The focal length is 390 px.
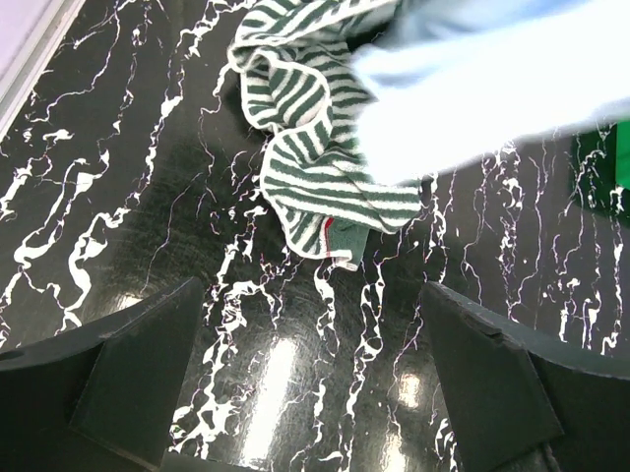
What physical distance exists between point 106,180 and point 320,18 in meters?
0.268

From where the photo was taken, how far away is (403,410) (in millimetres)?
391

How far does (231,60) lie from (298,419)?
365 mm

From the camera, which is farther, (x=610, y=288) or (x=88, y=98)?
(x=610, y=288)

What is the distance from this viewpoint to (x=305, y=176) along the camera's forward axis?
37.6cm

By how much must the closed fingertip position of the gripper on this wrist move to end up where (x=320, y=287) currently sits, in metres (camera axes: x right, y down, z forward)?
(0.006, 0.029, 0.241)

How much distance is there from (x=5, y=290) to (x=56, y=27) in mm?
250

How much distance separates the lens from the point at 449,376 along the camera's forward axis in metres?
0.119

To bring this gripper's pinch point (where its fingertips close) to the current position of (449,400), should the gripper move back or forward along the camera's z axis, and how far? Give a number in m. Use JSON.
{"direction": "back", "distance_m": 0.029}

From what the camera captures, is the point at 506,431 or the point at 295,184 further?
the point at 295,184

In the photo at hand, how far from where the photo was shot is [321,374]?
1.225 ft

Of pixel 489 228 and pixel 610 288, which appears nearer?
pixel 489 228

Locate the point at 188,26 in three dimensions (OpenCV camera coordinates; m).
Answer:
(-0.136, -0.227, 0.403)

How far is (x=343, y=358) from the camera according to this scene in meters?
0.383

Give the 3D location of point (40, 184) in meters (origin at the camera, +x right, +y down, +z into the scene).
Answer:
(-0.241, -0.048, 0.332)

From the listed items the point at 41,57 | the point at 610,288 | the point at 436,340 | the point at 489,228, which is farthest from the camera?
the point at 610,288

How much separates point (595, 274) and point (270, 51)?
1.630ft

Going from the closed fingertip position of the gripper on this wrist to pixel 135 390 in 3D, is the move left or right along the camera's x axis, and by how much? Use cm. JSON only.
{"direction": "left", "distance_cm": 4.3}

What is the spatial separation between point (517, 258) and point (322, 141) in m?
0.291

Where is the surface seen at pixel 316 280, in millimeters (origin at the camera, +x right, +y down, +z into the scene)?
(0, 42, 390)

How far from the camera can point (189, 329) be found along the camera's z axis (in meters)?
0.135

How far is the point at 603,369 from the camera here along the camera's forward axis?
0.066m

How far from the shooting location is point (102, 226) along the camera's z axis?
340 millimetres

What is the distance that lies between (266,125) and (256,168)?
4.6 cm

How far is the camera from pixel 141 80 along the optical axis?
0.377 metres

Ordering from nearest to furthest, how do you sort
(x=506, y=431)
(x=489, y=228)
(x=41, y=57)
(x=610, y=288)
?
1. (x=506, y=431)
2. (x=41, y=57)
3. (x=489, y=228)
4. (x=610, y=288)

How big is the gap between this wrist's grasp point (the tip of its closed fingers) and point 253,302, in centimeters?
22.9
